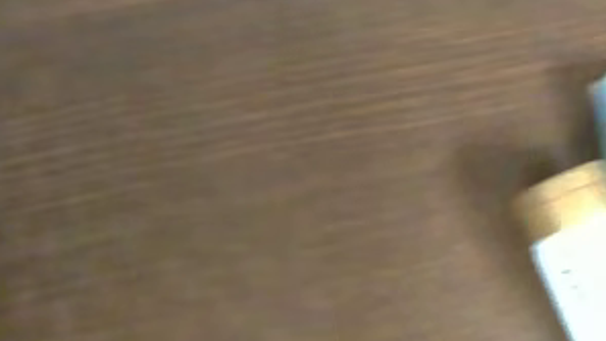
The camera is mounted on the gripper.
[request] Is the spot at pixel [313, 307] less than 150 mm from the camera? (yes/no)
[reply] no
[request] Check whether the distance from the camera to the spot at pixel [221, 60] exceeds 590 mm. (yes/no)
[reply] no
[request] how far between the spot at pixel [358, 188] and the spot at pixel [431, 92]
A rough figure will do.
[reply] Looks like 68 mm.
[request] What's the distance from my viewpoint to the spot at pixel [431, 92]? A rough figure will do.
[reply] I'd say 368 mm.
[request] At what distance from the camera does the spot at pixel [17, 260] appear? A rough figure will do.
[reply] Estimated at 377 mm.
